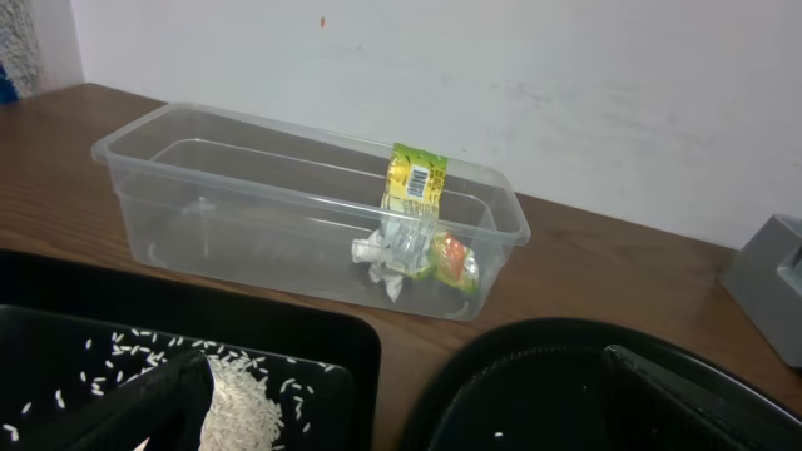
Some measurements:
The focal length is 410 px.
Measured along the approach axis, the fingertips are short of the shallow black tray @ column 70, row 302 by 15 cm.
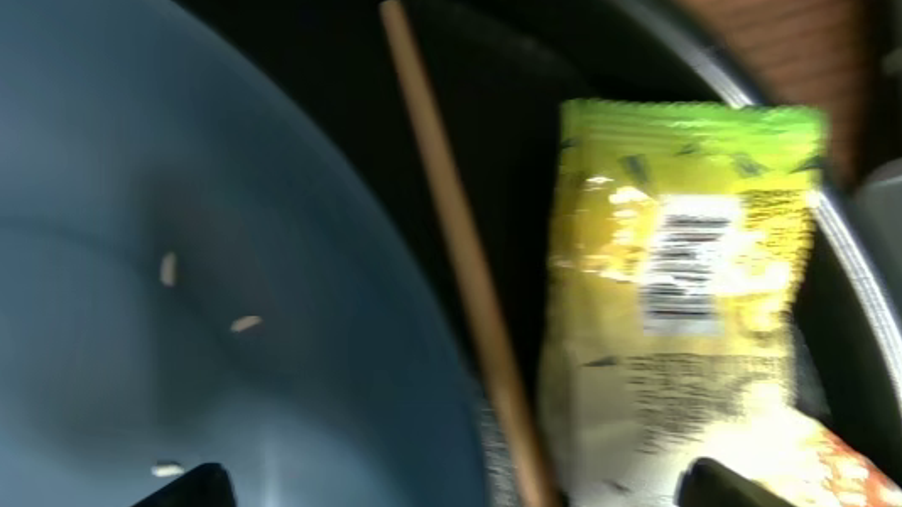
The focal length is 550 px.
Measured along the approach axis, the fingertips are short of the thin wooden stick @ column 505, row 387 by 3 cm.
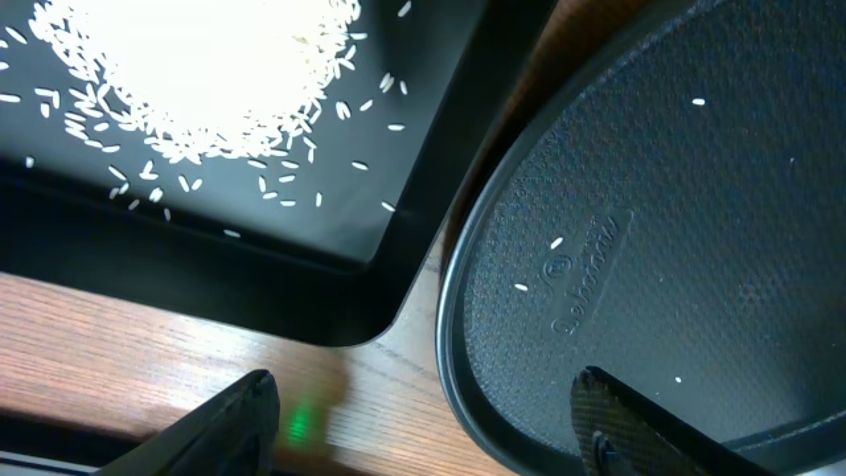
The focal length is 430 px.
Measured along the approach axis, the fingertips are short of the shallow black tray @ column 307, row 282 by 10 cm.
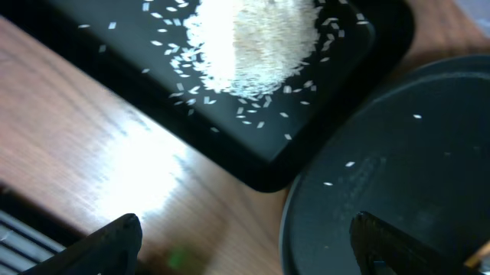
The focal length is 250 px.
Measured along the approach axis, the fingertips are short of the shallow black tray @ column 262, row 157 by 14 cm.
